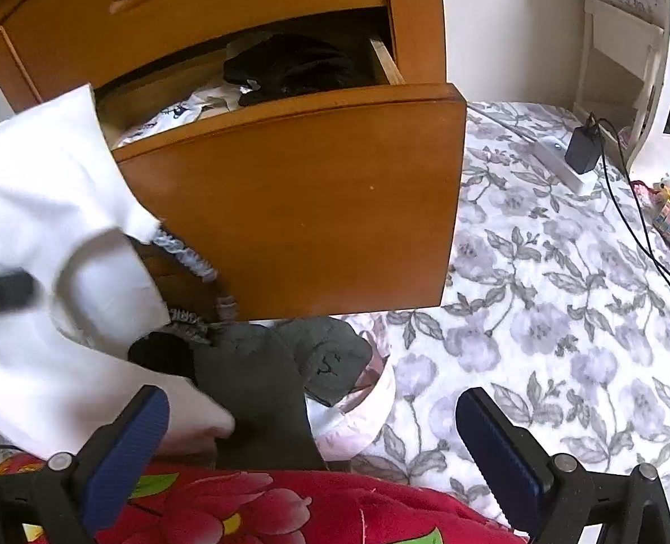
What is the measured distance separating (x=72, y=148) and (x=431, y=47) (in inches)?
11.20

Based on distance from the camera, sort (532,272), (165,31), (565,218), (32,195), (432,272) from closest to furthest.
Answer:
(32,195)
(432,272)
(165,31)
(532,272)
(565,218)

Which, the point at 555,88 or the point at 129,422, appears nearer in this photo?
the point at 129,422

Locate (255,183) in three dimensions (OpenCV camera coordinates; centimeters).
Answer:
(-3.5, -3.9, 14.6)

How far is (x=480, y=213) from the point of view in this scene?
0.43m

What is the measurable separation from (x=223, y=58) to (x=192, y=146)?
1.041 feet

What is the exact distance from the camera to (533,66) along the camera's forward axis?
0.55m

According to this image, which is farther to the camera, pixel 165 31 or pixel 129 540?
pixel 165 31

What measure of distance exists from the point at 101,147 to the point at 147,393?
4.23 inches

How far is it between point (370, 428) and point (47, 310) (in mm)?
256

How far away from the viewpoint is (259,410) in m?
0.25

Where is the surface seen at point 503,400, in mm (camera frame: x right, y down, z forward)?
(165, 121, 289)

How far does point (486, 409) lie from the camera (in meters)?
0.09

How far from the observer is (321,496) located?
12.8 cm

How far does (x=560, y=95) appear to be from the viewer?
1.949 feet

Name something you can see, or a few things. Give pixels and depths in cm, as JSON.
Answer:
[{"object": "charger", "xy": [581, 148], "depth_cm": 38.8}, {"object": "grey floral sheet", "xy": [556, 283], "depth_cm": 35.2}, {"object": "dark grey garment", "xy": [258, 374], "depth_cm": 26.3}, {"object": "red floral blanket", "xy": [303, 538], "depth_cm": 10.4}]

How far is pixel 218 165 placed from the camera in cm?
13.7

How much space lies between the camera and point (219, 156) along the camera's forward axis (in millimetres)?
133
